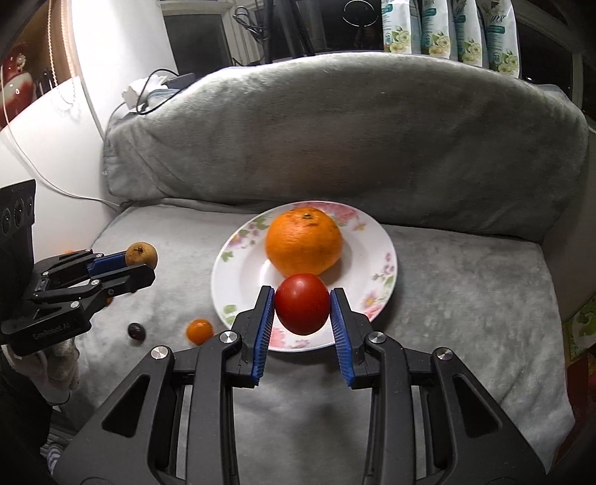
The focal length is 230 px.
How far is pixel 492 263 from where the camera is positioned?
0.620 ft

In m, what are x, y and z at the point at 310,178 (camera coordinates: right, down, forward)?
(0.012, -0.066, 0.257)

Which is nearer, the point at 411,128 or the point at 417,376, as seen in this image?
the point at 417,376

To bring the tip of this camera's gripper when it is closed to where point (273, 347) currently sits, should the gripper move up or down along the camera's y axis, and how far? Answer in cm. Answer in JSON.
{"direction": "down", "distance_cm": 4.7}

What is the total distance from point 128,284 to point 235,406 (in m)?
0.13

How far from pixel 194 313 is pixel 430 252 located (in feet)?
0.88

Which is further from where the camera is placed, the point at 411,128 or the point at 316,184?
the point at 316,184

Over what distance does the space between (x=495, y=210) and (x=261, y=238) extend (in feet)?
0.92

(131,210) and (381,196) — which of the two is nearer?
(381,196)

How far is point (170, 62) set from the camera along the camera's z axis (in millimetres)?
465

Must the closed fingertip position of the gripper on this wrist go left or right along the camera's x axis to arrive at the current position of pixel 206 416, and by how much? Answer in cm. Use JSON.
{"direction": "left", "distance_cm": 2.5}

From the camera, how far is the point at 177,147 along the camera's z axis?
283 millimetres

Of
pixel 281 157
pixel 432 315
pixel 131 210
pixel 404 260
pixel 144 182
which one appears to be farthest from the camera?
pixel 131 210

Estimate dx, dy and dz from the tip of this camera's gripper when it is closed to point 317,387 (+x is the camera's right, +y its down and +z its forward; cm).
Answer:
(1.3, 8.4, 2.4)

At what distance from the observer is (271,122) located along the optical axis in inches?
8.61

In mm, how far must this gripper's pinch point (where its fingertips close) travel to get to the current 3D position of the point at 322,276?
103

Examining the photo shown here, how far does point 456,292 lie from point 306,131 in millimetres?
222

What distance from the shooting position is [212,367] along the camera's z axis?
61 mm

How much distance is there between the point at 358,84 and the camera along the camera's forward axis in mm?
171

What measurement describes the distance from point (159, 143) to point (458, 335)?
45.2 cm

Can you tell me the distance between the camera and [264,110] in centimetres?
21.1

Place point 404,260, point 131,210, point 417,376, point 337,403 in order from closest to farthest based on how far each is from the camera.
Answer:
point 417,376
point 337,403
point 404,260
point 131,210

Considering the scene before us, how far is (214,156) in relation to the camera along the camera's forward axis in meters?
0.27

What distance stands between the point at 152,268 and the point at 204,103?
200mm

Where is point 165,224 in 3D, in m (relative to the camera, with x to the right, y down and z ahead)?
(-0.241, -0.020, 0.362)

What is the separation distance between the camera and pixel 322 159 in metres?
0.23

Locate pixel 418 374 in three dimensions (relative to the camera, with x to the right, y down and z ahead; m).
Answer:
(0.042, 0.049, 0.062)
